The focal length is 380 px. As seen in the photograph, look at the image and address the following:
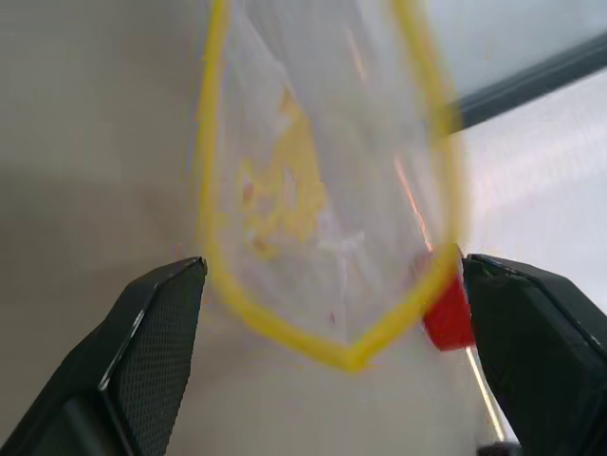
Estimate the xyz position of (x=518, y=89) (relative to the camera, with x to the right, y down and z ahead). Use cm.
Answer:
(43.3, -27.4, 72.9)

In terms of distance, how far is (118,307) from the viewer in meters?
0.068

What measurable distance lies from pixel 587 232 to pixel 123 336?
0.797 meters

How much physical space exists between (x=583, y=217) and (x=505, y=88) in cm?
28.8

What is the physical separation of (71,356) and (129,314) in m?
0.011

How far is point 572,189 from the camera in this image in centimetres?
66.9

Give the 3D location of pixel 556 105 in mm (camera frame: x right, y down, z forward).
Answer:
(487, -233, 699)

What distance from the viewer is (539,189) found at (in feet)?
2.286

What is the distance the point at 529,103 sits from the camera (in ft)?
2.355

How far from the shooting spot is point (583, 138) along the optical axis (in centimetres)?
66.9

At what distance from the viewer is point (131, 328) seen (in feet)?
0.206

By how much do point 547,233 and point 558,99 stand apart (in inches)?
10.04

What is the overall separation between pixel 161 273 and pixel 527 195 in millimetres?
785

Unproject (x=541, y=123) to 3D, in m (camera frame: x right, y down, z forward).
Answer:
(0.464, -0.201, 0.707)

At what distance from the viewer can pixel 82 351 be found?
0.061 m

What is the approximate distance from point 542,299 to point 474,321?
2.6cm

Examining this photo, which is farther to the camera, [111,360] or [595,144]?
[595,144]

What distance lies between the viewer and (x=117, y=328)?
0.063m

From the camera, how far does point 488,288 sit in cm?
8.5

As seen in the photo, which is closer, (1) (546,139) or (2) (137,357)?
(2) (137,357)

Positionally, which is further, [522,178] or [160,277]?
[522,178]
